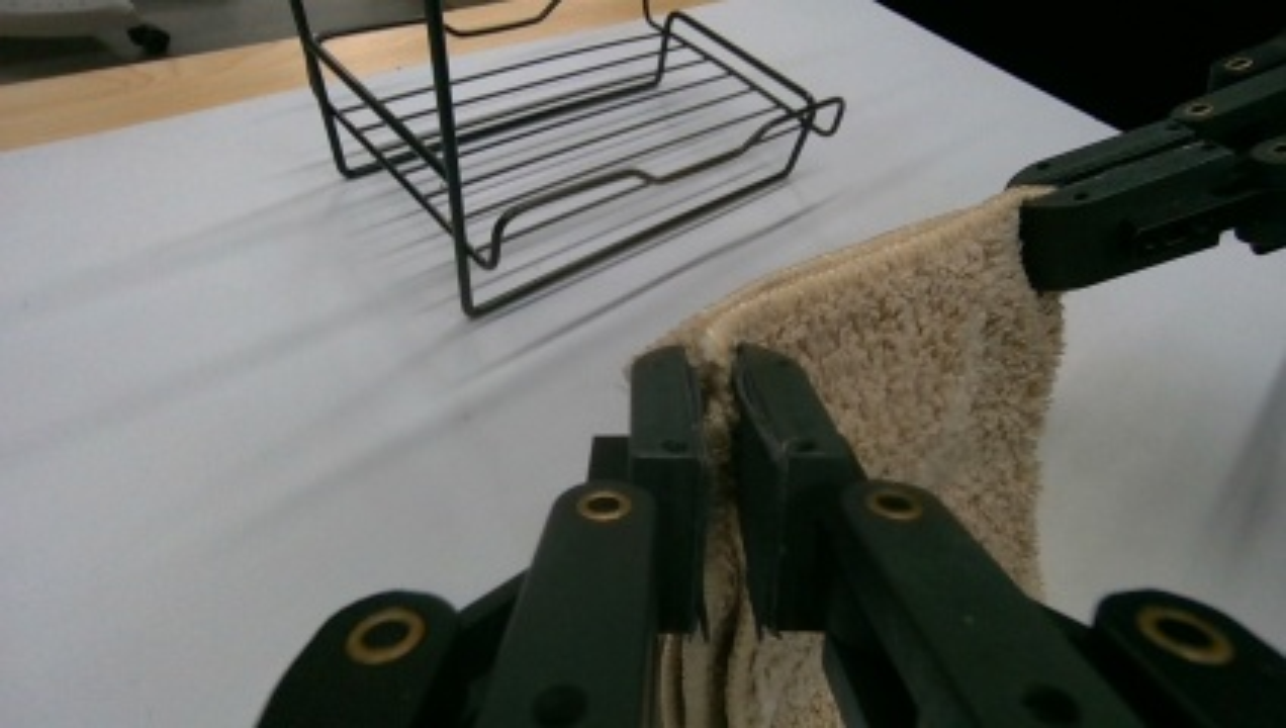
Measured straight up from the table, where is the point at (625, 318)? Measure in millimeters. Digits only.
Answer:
0
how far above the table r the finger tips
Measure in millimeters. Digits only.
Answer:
103
